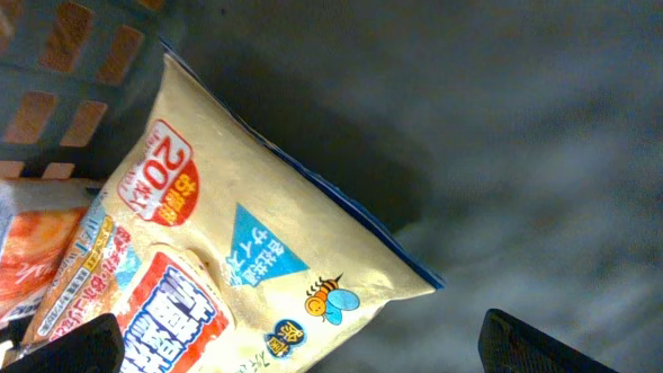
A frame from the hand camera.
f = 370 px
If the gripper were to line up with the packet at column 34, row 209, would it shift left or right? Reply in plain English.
In the photo, the packet at column 34, row 209 is found to the left of the gripper.
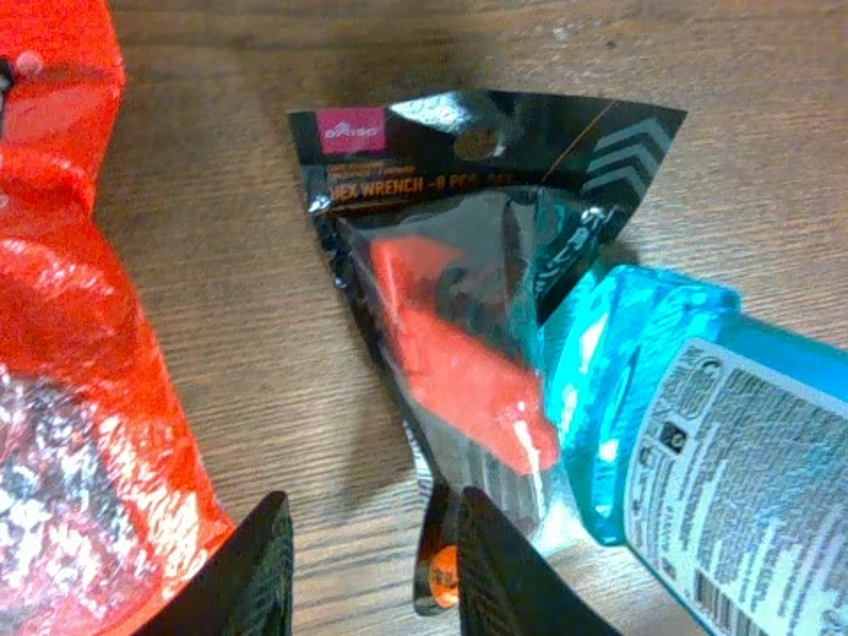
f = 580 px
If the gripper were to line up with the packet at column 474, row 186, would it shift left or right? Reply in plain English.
In the photo, the packet at column 474, row 186 is found to the right of the gripper.
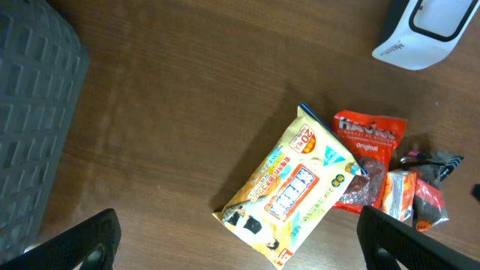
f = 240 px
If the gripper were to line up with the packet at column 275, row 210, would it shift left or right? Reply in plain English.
In the photo, the packet at column 275, row 210 is found to the right of the gripper.
